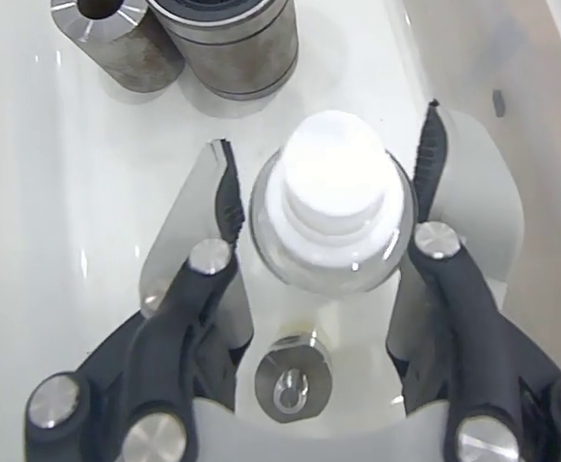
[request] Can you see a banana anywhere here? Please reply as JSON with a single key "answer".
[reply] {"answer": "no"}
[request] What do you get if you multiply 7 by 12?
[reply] 84
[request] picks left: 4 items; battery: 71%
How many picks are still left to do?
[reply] There are 4 items left to pick.
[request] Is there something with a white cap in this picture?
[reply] Yes, there is a container with a white cap in view.
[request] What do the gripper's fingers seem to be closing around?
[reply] The fingers are on either side of a clear bottle or jar with a white top.
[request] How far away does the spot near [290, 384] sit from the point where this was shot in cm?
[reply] 15.1
